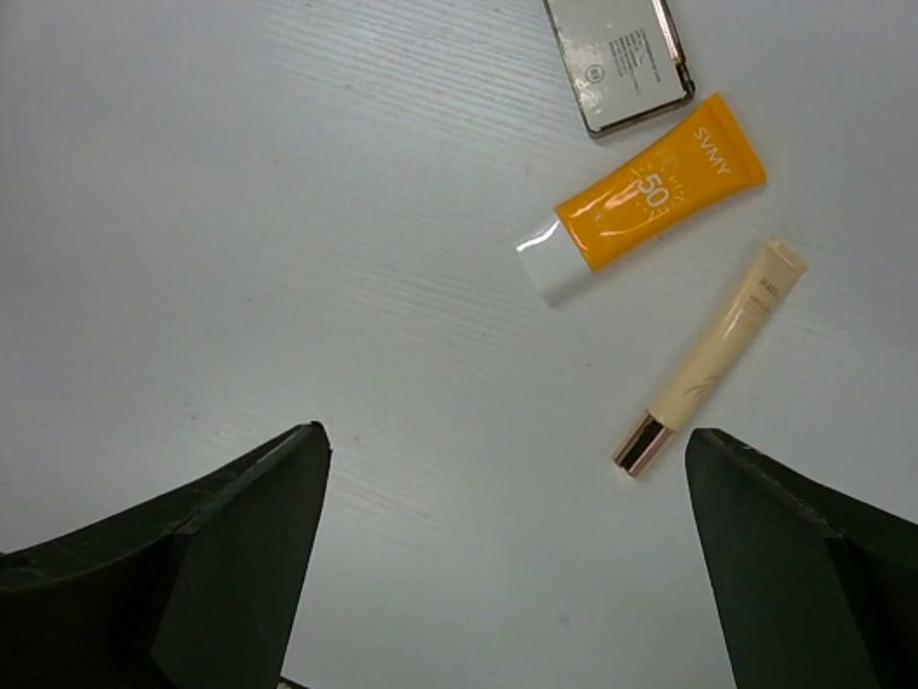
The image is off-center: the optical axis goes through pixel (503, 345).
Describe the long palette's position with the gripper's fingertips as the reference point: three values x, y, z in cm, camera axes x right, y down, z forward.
4.8, -16.7, 16.3
